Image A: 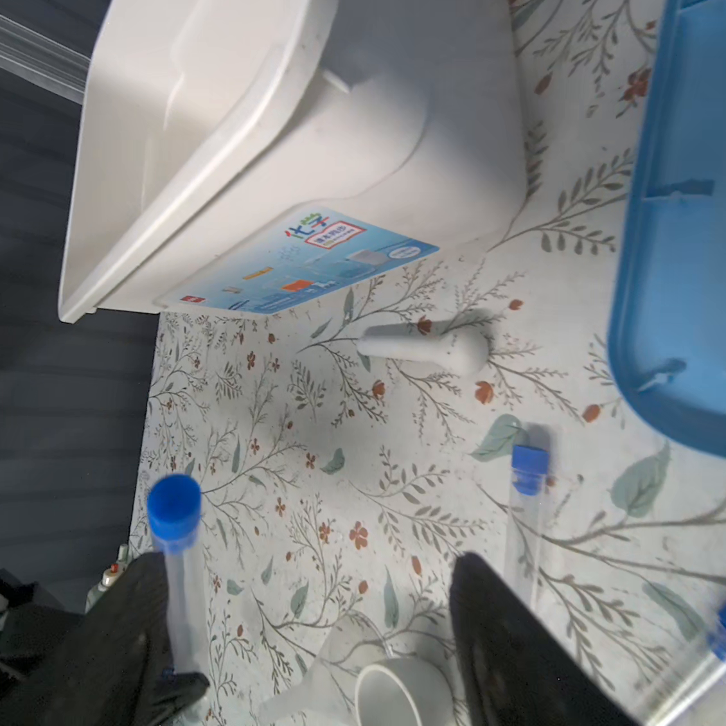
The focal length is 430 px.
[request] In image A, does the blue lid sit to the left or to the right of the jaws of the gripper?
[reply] left
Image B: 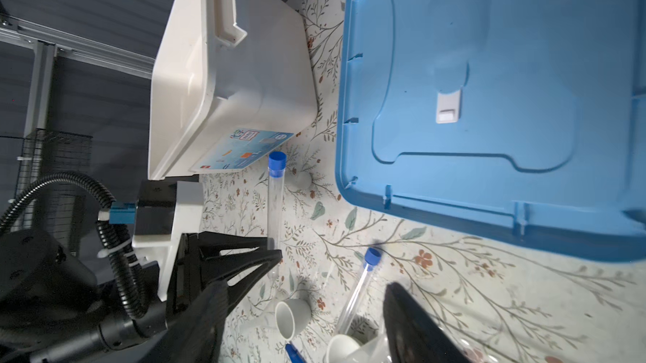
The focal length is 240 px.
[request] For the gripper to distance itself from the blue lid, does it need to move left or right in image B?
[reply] left
